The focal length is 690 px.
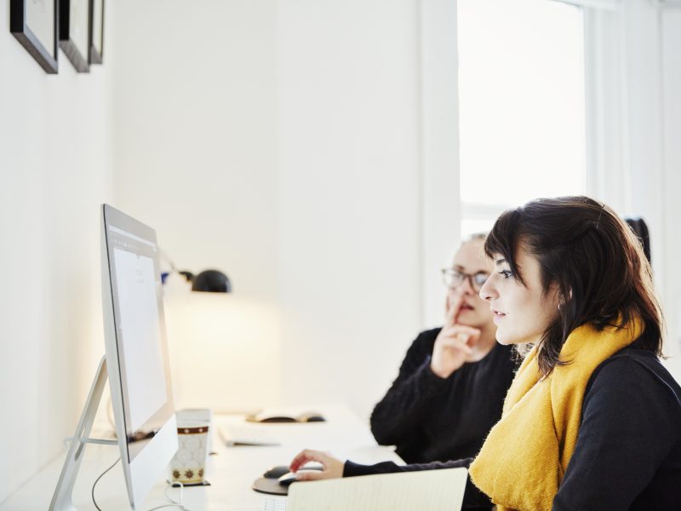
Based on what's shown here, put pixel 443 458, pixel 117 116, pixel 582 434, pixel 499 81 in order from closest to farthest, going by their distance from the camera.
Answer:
1. pixel 582 434
2. pixel 443 458
3. pixel 117 116
4. pixel 499 81

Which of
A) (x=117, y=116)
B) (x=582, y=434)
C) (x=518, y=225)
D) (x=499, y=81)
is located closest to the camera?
(x=582, y=434)

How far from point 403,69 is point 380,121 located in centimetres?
23

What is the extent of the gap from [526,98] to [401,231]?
3.00ft

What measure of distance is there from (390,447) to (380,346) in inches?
28.1

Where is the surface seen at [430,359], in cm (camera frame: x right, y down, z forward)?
(25, 29, 194)

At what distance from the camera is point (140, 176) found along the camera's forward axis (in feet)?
7.78

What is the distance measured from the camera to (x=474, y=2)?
113 inches

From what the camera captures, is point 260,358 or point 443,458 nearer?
point 443,458

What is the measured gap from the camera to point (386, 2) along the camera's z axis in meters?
2.65

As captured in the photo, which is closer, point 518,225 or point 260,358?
point 518,225

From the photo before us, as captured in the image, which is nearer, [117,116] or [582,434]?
[582,434]

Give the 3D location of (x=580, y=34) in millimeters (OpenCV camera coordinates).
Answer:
(1070, -986, 3092)

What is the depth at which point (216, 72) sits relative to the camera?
244cm

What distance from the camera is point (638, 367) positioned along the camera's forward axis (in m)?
0.97

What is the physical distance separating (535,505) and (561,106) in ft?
7.71

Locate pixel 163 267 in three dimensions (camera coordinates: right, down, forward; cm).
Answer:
(-61, 4, 238)

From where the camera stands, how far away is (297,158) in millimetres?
2508

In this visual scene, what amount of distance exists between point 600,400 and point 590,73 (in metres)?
2.49

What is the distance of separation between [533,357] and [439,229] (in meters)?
1.42

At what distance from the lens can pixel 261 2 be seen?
2.48 metres

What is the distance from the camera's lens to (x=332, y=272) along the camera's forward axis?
99.7 inches

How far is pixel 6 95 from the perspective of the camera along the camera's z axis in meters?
1.19
